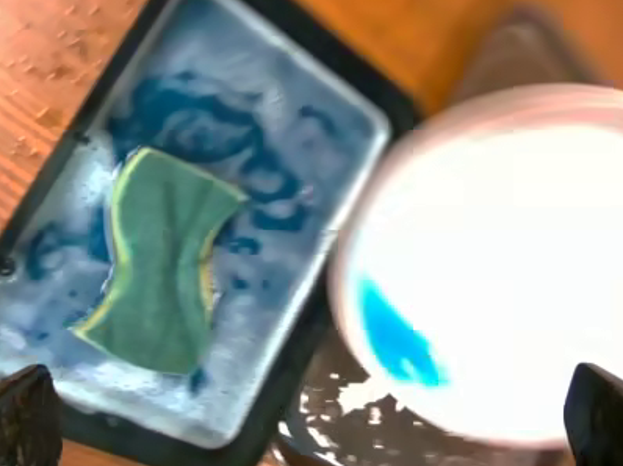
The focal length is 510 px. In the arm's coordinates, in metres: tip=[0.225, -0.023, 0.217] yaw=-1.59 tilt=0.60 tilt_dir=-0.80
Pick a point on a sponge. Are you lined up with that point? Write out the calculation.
Sponge: at (160, 257)
Going straight down, the gripper lands at: (150, 256)
Gap right in the picture ~ 0.005 m
Gap up in the picture ~ -0.001 m
Picture right, in the arm's axes = (cos(yaw), sin(yaw)) = (cos(-1.59), sin(-1.59)) = (-0.019, -1.000)
Picture up, in the arm's axes = (-sin(yaw), cos(yaw)) = (1.000, -0.019)
Move = gap right * picture right + gap up * picture up = 0.005 * (-0.019, -1.000) + (-0.001) * (1.000, -0.019) = (-0.001, -0.005) m
New position = tip + move = (0.225, -0.023) + (-0.001, -0.005) = (0.224, -0.028) m
Length of the move = sqrt((-0.001)**2 + (-0.005)**2) = 0.005 m
Lined up (within 0.02 m)? 0.005 < 0.02, so yes
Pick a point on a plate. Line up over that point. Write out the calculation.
Plate: at (564, 243)
Going straight down, the gripper lands at: (150, 256)
Gap right in the picture ~ 0.171 m
Gap up in the picture ~ 0.013 m
Picture right, in the arm's axes = (cos(yaw), sin(yaw)) = (cos(-1.59), sin(-1.59)) = (-0.019, -1.000)
Picture up, in the arm's axes = (-sin(yaw), cos(yaw)) = (1.000, -0.019)
Move = gap right * picture right + gap up * picture up = 0.171 * (-0.019, -1.000) + 0.013 * (1.000, -0.019) = (0.010, -0.171) m
New position = tip + move = (0.225, -0.023) + (0.010, -0.171) = (0.235, -0.194) m
Length of the move = sqrt(0.010**2 + (-0.171)**2) = 0.171 m
Lined up before the move (within 0.02 m)? 0.171 >= 0.02, so no
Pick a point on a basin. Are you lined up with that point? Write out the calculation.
Basin: at (280, 116)
Going straight down, the gripper lands at: (150, 256)
Gap right in the picture ~ 0.085 m
Gap up in the picture ~ 0.086 m
Picture right, in the arm's axes = (cos(yaw), sin(yaw)) = (cos(-1.59), sin(-1.59)) = (-0.019, -1.000)
Picture up, in the arm's axes = (-sin(yaw), cos(yaw)) = (1.000, -0.019)
Move = gap right * picture right + gap up * picture up = 0.085 * (-0.019, -1.000) + 0.086 * (1.000, -0.019) = (0.084, -0.087) m
New position = tip + move = (0.225, -0.023) + (0.084, -0.087) = (0.309, -0.110) m
Length of the move = sqrt(0.084**2 + (-0.087)**2) = 0.121 m
Lined up (within 0.02 m)? 0.121 >= 0.02, so no
